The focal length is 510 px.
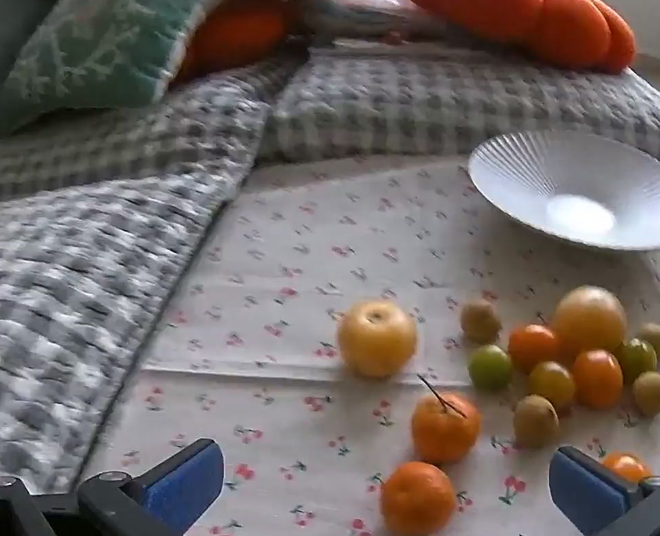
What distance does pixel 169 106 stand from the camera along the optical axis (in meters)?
0.59

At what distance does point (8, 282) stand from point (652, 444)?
446 mm

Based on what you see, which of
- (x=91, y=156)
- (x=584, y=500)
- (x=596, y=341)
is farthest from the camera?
(x=91, y=156)

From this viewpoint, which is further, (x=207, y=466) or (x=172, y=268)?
(x=172, y=268)

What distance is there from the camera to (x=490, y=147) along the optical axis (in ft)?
1.67

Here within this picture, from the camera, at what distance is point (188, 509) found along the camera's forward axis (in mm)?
114

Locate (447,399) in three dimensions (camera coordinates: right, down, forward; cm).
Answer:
(6.5, 7.2, 27.1)

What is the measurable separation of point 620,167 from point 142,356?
51.0 cm

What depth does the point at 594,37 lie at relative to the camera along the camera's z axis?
600 mm

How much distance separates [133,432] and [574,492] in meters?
0.26

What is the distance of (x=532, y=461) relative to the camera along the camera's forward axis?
25.7 cm

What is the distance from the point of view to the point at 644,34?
78.58 inches

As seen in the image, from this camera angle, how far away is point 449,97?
57.0 centimetres

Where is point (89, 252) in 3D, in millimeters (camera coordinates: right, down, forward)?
(-186, -16, 363)

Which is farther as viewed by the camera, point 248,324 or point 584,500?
point 248,324

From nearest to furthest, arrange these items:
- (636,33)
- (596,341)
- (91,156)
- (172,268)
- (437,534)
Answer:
1. (437,534)
2. (596,341)
3. (172,268)
4. (91,156)
5. (636,33)

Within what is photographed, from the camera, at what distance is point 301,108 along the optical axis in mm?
580

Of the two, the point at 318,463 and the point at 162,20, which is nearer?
the point at 318,463

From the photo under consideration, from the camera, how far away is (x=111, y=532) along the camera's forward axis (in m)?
0.07

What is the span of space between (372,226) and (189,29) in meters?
0.36

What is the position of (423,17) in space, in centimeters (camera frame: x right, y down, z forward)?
(13.4, -39.5, 71.6)

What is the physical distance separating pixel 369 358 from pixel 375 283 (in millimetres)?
120
